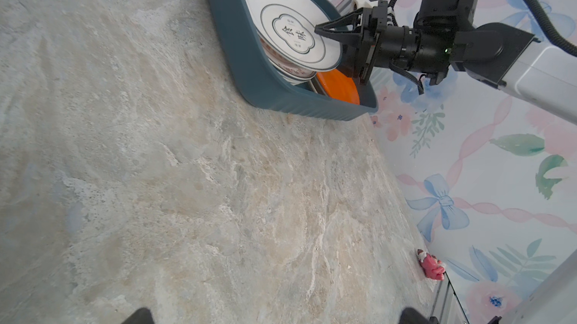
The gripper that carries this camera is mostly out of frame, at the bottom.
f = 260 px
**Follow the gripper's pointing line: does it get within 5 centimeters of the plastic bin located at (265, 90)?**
yep

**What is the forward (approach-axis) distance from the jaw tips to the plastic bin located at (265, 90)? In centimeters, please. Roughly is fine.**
26 centimeters

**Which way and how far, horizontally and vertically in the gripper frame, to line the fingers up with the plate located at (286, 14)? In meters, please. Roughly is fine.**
right 0.01 meters, up 0.12 meters

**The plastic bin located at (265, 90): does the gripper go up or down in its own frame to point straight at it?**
up

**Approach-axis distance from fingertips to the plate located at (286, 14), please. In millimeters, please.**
415 millimeters

